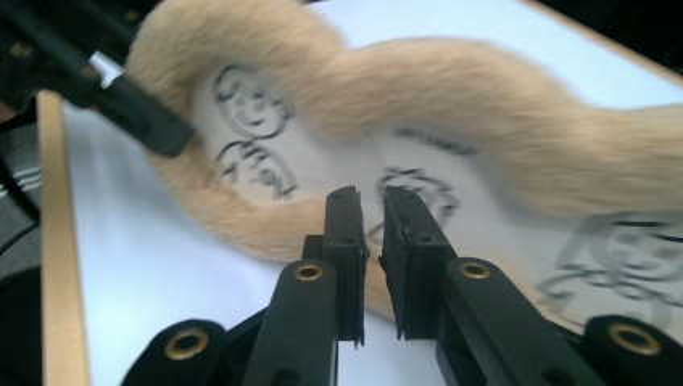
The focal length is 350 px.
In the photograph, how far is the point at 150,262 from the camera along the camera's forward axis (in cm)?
19.2

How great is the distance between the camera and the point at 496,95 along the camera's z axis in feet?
0.32

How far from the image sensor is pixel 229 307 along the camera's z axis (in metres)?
0.18

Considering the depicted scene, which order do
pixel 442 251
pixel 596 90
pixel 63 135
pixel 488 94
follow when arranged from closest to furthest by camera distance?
1. pixel 442 251
2. pixel 488 94
3. pixel 63 135
4. pixel 596 90

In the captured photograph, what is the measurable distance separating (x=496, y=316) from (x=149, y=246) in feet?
0.64

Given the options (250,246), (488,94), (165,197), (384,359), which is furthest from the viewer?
(165,197)

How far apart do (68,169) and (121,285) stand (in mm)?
103

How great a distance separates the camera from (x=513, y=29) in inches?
15.49

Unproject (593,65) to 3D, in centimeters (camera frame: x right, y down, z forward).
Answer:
(25.9, -13.1, 35.6)

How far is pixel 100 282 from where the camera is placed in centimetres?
18.3

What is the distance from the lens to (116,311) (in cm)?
17.5

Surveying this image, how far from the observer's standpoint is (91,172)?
22.7 cm

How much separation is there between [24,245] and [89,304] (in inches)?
41.86

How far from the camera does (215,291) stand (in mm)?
184

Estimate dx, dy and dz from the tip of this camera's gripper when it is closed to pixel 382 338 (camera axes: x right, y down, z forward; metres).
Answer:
(0.012, 0.067, 0.062)

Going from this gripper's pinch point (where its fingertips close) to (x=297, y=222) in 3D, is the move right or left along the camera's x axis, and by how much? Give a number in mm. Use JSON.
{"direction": "left", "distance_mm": 30}

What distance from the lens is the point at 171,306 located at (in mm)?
178

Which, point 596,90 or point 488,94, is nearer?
point 488,94

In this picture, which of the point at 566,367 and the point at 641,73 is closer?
the point at 566,367

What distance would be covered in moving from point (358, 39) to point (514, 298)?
0.34m

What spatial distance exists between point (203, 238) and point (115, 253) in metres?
0.05

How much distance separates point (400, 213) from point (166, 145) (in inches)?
5.05

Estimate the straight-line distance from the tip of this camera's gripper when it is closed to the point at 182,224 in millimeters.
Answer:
141

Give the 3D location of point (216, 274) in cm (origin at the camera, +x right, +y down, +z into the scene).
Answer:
(-6.8, 4.4, 19.0)

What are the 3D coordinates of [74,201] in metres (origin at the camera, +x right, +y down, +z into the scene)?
(-0.163, 0.006, 0.213)

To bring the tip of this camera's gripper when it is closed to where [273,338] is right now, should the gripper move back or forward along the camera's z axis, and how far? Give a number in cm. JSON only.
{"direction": "back", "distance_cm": 5.9}
